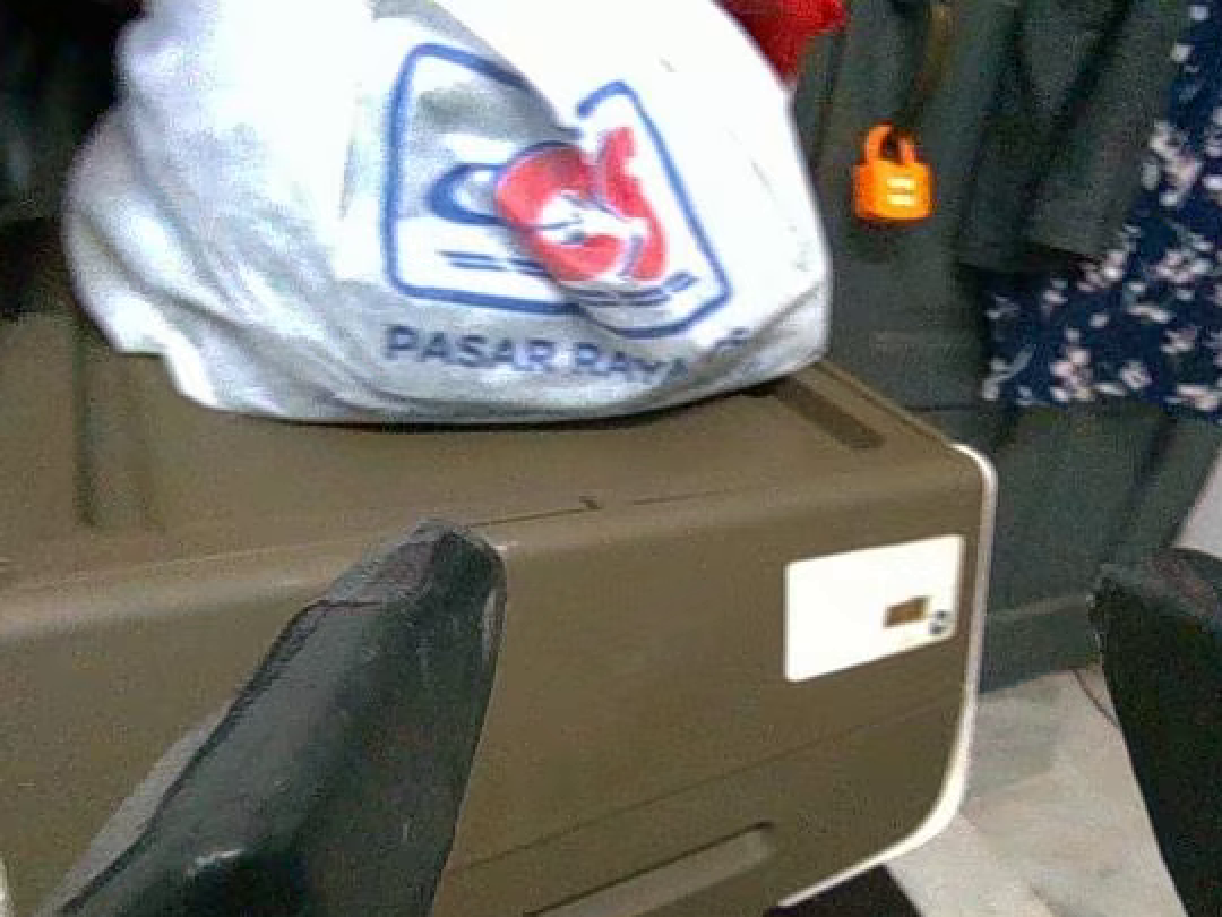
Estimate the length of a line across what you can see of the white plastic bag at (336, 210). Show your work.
Physical size ≈ 35.4 cm
Endpoints: (69, 210), (813, 210)
Size in the image = 813 - 69 = 744 px
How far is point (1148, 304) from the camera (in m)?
1.066
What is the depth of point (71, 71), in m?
0.462
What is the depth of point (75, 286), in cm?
43.0
